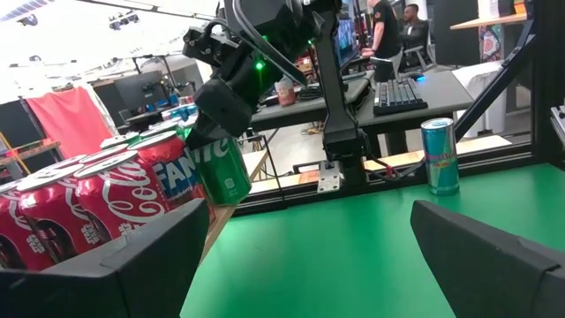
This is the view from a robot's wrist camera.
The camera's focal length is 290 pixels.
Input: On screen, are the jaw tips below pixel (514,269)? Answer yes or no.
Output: No
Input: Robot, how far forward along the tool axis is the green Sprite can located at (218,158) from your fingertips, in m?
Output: About 0.256 meters
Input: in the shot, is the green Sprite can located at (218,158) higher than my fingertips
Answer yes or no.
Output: Yes
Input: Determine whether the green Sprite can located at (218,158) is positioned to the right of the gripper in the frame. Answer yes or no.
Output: No
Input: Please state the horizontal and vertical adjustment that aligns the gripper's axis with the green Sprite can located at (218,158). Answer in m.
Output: 0.098 meters to the left, 0.069 meters down
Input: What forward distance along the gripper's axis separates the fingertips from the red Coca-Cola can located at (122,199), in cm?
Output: About 11.4 centimeters
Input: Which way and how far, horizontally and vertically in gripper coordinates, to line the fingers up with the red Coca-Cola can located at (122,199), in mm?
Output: 146 millimeters to the left, 54 millimeters down
